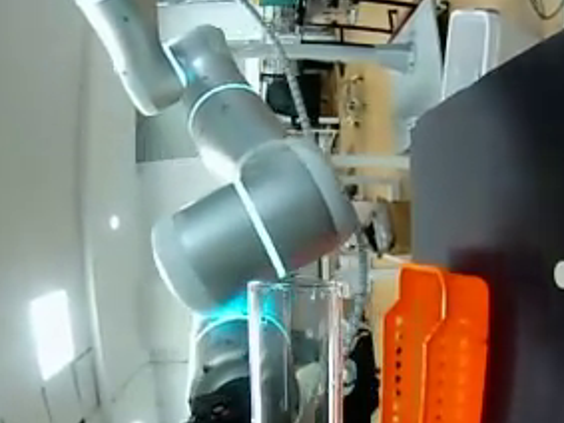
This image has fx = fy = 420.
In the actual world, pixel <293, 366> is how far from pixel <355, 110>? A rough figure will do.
Roughly 4.2 m.
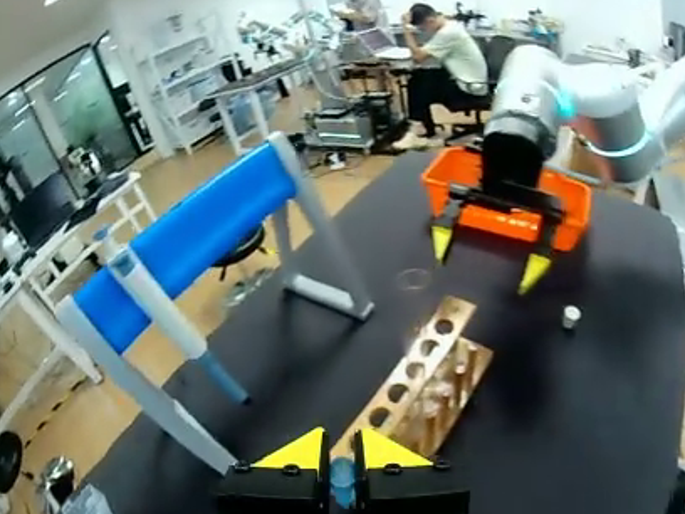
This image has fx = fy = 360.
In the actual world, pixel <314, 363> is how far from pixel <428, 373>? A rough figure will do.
Roughly 0.2 m.
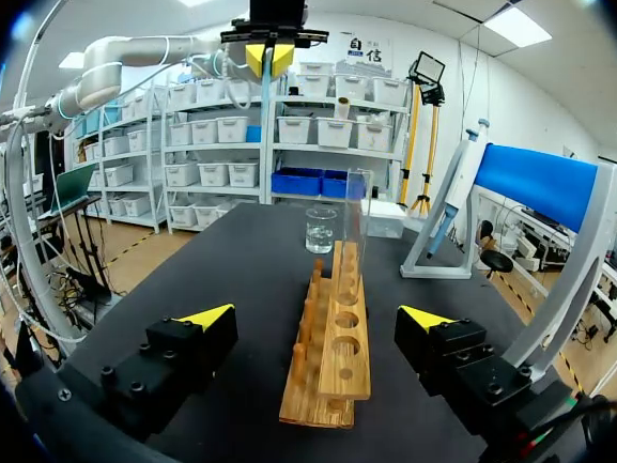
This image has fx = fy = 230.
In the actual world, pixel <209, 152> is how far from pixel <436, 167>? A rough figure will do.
Roughly 2.6 m.
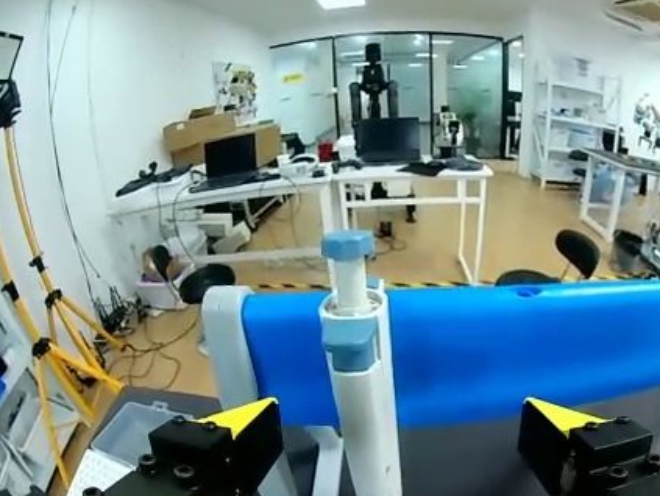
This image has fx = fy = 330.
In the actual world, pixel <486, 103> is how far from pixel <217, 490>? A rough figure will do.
Roughly 5.9 m.
